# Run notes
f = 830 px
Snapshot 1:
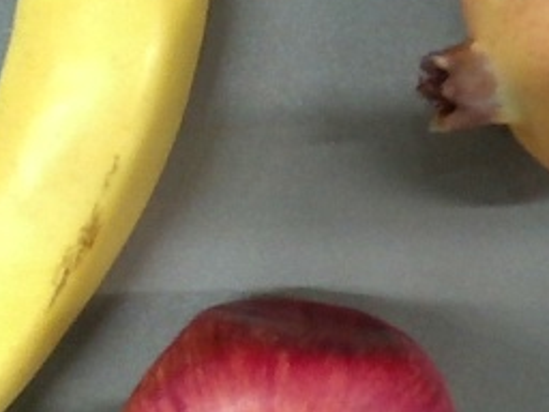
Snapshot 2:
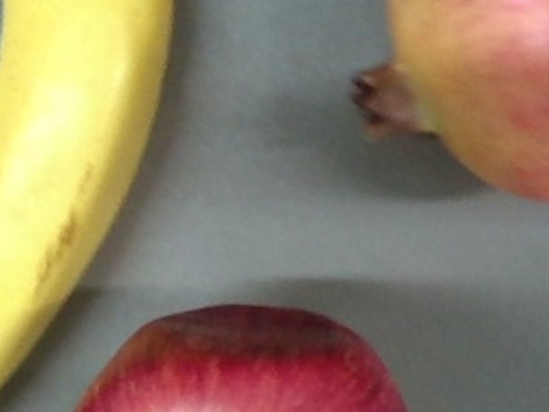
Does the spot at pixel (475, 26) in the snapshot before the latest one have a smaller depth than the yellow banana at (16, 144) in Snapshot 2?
yes

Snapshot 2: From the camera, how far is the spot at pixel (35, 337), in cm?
20.4

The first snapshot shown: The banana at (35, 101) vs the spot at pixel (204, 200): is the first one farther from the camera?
no

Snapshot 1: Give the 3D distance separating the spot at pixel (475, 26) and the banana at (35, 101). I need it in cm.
8.3

